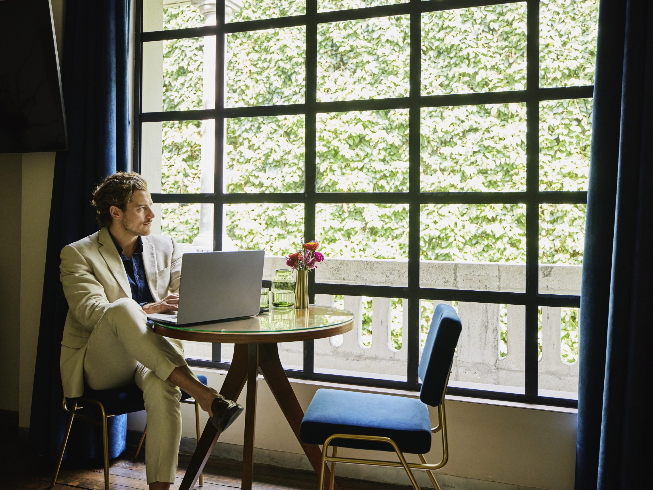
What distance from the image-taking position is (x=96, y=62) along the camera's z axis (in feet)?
8.14

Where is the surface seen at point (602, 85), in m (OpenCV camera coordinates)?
(1.03, -0.60, 1.80)

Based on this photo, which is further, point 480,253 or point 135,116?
point 480,253

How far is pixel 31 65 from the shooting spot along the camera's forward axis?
8.21ft

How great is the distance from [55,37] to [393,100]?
1.80 m

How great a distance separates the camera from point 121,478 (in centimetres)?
219

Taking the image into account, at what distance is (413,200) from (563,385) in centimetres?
212

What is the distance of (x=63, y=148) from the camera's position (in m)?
2.48

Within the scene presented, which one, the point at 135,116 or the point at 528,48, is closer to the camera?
the point at 528,48

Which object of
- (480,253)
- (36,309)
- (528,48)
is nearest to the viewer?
(528,48)

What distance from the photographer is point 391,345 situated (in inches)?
126

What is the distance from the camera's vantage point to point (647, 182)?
1.70 meters

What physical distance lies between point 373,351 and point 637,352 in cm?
185

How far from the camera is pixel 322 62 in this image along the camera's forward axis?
592 centimetres

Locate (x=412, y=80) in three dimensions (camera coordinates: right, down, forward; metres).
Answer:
(0.40, -0.77, 2.27)

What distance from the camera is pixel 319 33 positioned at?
590 centimetres

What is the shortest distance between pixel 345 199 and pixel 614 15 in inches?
51.3

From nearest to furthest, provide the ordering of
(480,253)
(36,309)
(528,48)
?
1. (528,48)
2. (36,309)
3. (480,253)

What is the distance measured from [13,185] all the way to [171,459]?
2081mm

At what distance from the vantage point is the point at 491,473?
2056 mm

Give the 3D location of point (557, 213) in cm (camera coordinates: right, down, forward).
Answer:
(243, -33, 507)

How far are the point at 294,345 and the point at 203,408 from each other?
2.60 m

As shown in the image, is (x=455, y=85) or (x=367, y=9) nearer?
(x=367, y=9)
